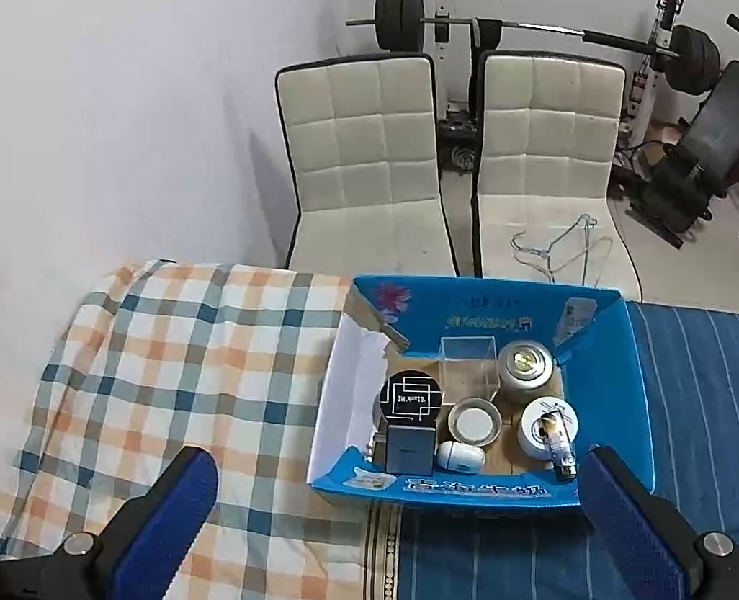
(1) what's the real distance the small bottle at 560,443 to the white oval case at 459,455
Solution: About 107 mm.
(2) what's the real distance the blue cardboard box at 637,378 to the silver tin at 526,367
Solution: About 126 mm.
(3) what's the real distance pixel 621,208 to the small open round tin at 473,423
Solution: About 1597 mm.
(4) what's the real distance pixel 718,137 to the checked orange-and-blue cloth at 176,378
Solution: About 1949 mm.
(5) what's the real distance pixel 613,197 to the black round tin at 412,397
Solution: About 1658 mm.
(6) what's the real distance the dark cube at 410,450 to pixel 132,368
Solution: About 409 mm.
(7) How much distance separates the camera from the small bottle at 560,443?
Solution: About 401 mm.
(8) Say the depth of the small open round tin at 473,423.
Solution: About 459 mm.
